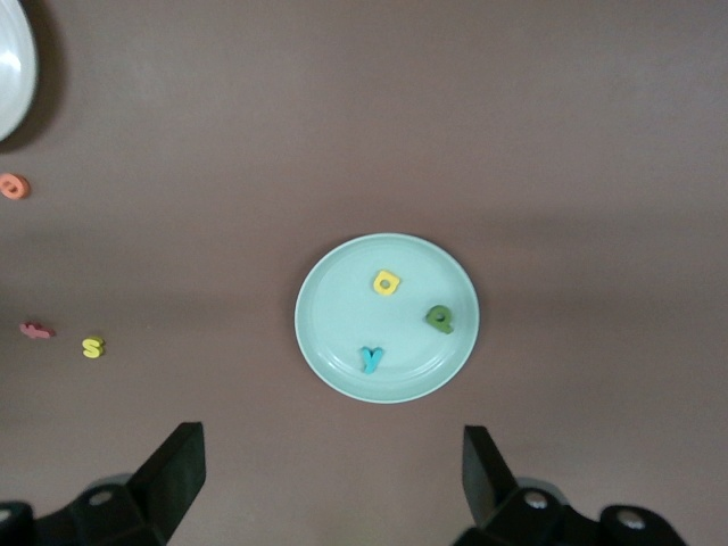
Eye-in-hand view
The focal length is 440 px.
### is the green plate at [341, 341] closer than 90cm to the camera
Yes.

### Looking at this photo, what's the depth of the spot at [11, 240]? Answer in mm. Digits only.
485

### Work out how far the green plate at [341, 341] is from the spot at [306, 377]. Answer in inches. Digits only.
2.6

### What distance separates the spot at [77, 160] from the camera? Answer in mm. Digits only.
457

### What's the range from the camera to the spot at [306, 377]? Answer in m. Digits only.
0.528

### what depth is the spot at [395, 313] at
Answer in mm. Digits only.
495

